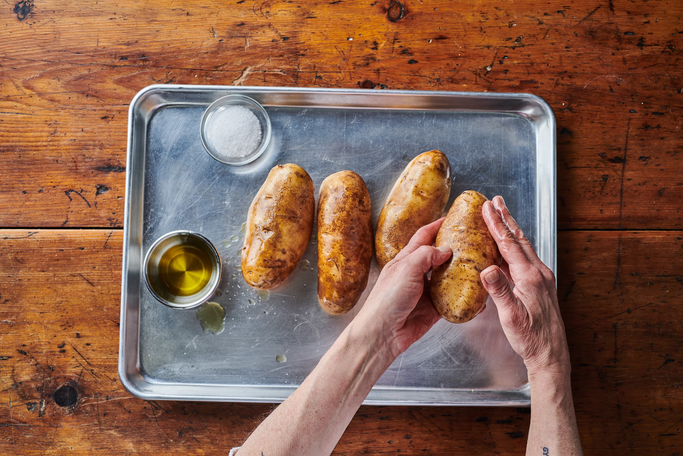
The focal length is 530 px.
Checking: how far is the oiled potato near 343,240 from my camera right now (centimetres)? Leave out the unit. 51.2
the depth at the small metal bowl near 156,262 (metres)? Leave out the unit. 0.549
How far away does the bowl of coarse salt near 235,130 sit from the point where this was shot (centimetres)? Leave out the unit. 55.6
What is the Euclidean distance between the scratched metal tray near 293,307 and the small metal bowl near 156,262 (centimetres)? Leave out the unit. 15.0
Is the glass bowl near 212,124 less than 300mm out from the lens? Nope
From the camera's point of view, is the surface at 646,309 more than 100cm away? Nope
